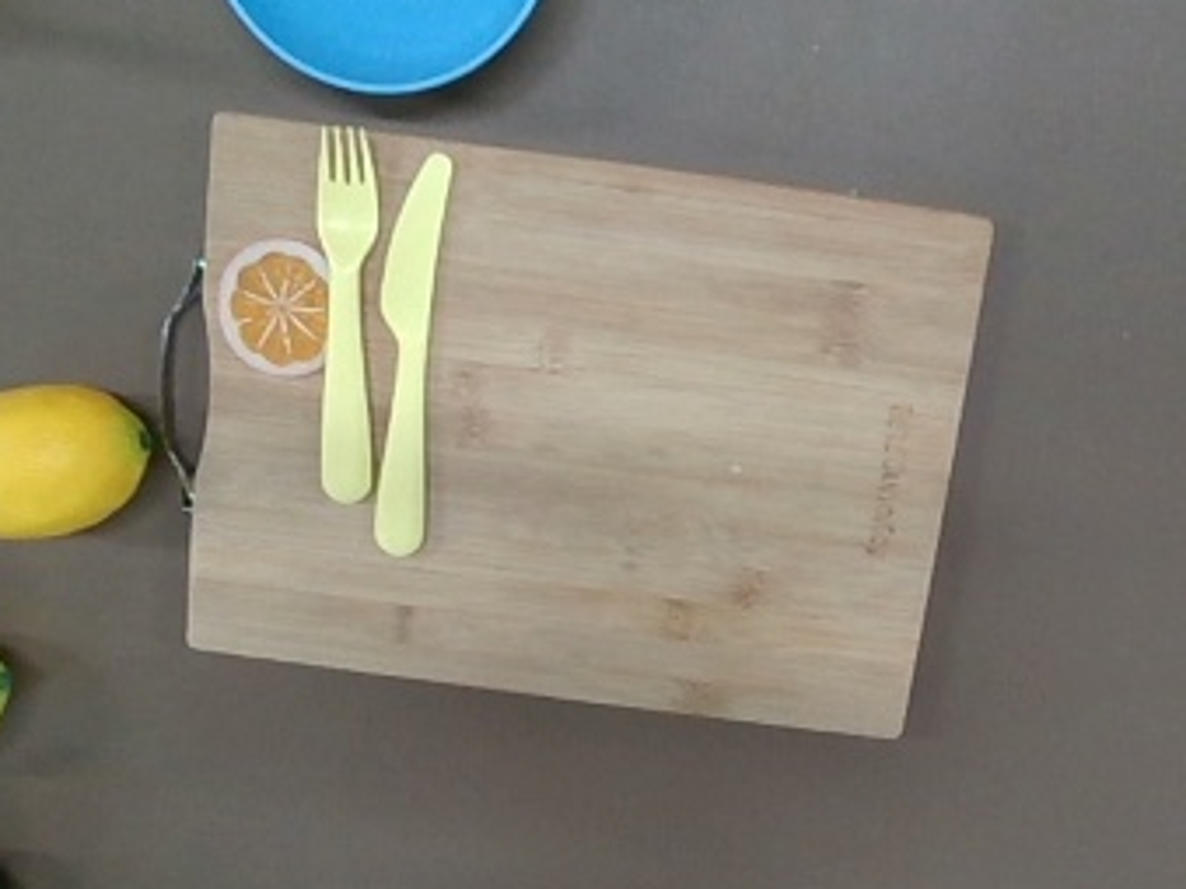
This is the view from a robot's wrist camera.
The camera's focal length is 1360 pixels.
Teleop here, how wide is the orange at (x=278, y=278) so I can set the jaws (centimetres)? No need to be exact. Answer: 5 cm
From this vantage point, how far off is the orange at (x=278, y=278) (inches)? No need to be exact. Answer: 23 in
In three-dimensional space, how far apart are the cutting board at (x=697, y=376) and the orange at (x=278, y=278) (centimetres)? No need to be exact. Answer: 18 cm
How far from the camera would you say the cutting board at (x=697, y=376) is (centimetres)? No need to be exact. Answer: 59 cm
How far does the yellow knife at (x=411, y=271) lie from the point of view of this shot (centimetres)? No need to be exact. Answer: 57 cm
